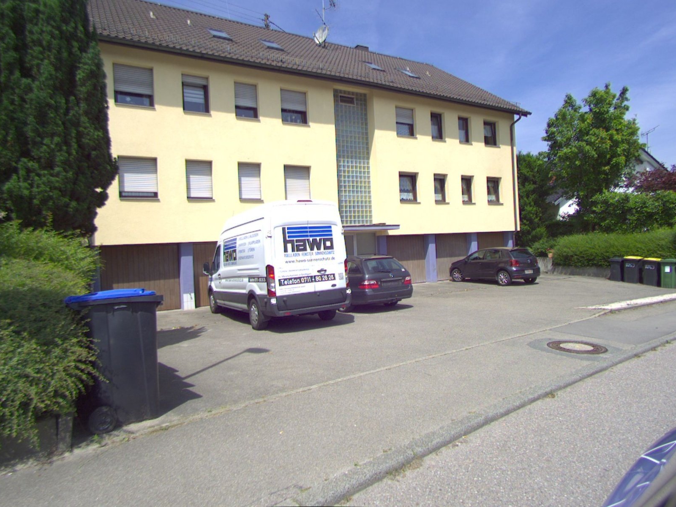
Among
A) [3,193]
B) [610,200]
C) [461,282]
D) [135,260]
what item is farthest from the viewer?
[610,200]

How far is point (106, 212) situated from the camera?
12.2 m

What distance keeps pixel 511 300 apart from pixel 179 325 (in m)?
9.06

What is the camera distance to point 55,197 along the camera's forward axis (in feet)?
18.8

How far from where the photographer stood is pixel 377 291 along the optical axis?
10.9 metres

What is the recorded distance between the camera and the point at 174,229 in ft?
43.2

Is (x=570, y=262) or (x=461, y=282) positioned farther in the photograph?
(x=570, y=262)

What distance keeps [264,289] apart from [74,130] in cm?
437

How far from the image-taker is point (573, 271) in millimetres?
20064

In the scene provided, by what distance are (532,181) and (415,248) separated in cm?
856

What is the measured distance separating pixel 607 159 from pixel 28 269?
22690 mm

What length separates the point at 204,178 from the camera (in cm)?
1386

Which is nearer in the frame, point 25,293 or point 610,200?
point 25,293

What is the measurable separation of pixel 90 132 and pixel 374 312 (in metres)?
7.54

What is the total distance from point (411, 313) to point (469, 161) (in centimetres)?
1212

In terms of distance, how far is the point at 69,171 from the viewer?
5.89 metres

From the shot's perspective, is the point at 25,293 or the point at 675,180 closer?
the point at 25,293

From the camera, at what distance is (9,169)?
549 centimetres

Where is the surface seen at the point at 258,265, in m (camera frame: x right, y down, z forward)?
(-1.71, 0.25, 8.91)

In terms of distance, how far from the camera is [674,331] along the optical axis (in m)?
7.58

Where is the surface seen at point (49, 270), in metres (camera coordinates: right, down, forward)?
(-3.14, 0.18, 4.41)

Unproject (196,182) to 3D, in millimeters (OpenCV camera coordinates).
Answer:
(-4722, -2275, 13732)

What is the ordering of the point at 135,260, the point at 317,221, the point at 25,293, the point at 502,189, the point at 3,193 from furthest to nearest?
the point at 502,189 → the point at 135,260 → the point at 317,221 → the point at 3,193 → the point at 25,293
